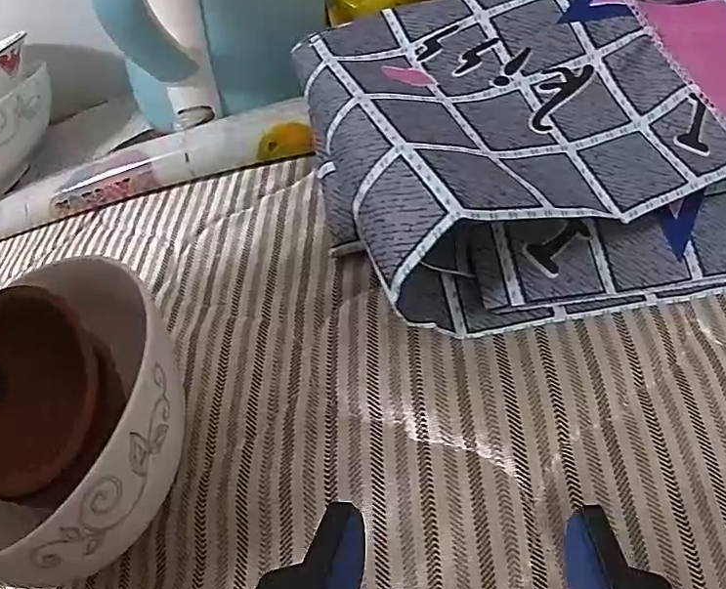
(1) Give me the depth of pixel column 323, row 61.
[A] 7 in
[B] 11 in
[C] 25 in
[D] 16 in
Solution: B
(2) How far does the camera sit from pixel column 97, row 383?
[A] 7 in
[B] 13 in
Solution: A
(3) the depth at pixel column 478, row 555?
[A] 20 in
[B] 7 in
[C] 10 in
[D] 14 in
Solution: B
